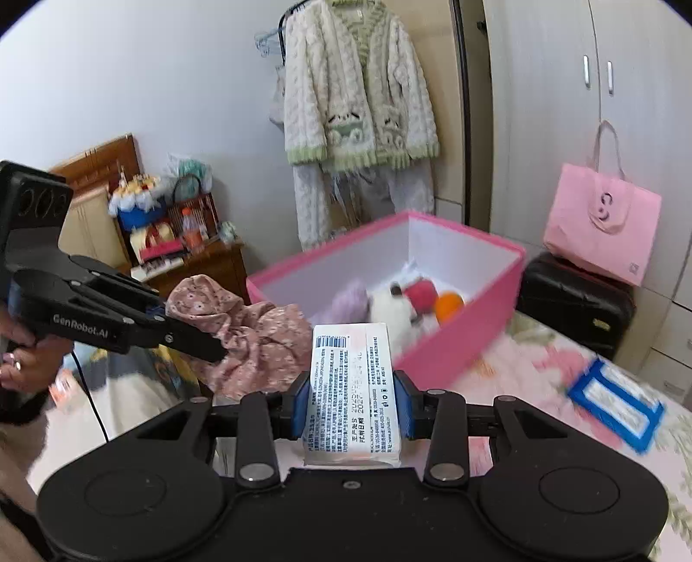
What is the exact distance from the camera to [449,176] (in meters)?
1.165

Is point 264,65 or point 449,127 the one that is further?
point 264,65

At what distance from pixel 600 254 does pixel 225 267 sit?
1.250m

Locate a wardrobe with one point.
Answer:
(606, 108)

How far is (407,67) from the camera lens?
0.878 meters

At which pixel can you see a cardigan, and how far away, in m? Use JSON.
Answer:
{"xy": [359, 87], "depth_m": 0.855}

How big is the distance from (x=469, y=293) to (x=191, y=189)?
1212mm

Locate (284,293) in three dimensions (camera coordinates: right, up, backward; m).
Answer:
(-0.081, 0.017, -0.388)

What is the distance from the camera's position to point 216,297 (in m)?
0.188

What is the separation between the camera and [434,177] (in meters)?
1.223

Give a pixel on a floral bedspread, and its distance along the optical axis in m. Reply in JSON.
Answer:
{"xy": [541, 359], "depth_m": 0.353}

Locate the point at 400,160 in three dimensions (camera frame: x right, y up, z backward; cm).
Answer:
(17.6, 52.2, -105.7)

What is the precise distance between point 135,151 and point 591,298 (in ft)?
5.620

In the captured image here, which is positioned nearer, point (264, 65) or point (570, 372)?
point (570, 372)

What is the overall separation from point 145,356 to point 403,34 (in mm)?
1354

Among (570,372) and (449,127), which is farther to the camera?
(449,127)

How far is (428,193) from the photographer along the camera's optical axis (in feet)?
4.061

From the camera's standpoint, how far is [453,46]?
0.830 metres

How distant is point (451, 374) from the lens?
32.6cm

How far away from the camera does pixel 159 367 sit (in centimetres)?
83.3
